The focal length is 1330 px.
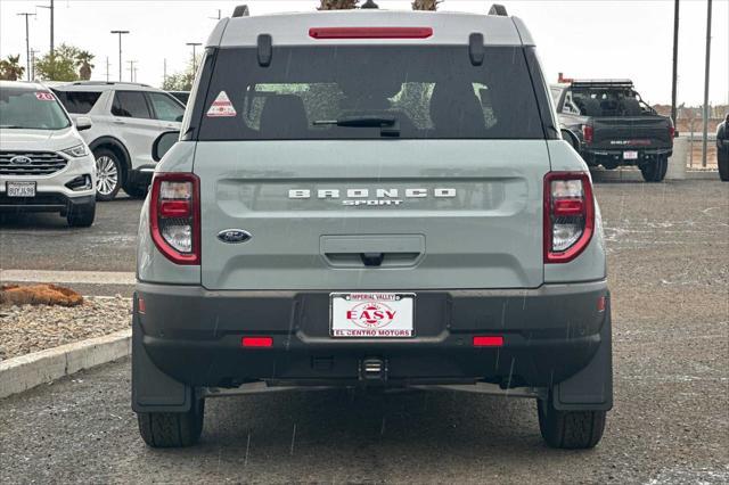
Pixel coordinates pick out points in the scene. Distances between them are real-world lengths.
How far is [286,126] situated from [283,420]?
182 centimetres

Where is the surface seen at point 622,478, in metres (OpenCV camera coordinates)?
(1.04, 0.96, 5.37)

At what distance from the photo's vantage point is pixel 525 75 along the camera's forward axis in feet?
17.5

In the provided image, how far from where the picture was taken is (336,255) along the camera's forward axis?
16.9 feet

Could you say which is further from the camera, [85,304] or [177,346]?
[85,304]

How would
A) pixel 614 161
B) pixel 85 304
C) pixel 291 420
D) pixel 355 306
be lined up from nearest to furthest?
pixel 355 306 < pixel 291 420 < pixel 85 304 < pixel 614 161

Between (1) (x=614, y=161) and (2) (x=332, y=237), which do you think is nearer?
(2) (x=332, y=237)

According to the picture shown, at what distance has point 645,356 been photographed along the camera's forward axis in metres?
8.37

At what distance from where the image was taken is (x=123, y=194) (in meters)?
24.7

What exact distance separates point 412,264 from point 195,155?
3.11ft

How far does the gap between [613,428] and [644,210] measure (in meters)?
15.0

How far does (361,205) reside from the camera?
203 inches

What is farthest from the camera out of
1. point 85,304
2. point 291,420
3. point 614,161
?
point 614,161

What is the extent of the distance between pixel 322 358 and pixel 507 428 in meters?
1.46

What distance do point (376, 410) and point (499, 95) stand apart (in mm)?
2058

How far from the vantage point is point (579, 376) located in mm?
5410

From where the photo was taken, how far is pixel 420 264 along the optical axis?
514 cm

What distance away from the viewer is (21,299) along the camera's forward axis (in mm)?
9477

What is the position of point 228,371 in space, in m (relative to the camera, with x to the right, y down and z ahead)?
(-0.54, 0.51, 5.27)

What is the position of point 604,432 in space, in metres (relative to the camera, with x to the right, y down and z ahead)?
(1.13, 0.89, 6.24)

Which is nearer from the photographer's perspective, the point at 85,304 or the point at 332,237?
the point at 332,237

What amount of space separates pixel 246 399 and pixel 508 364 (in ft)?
7.28

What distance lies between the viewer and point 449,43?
211 inches
